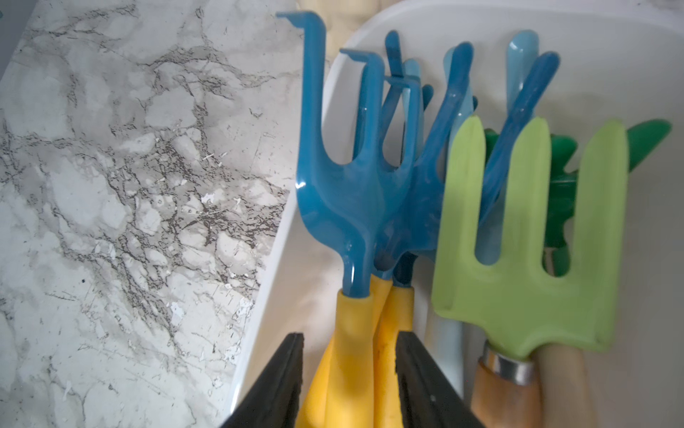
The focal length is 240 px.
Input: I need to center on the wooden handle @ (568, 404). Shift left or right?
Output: I'd say right.
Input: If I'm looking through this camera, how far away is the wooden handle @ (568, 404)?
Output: It's 9.5 cm away.
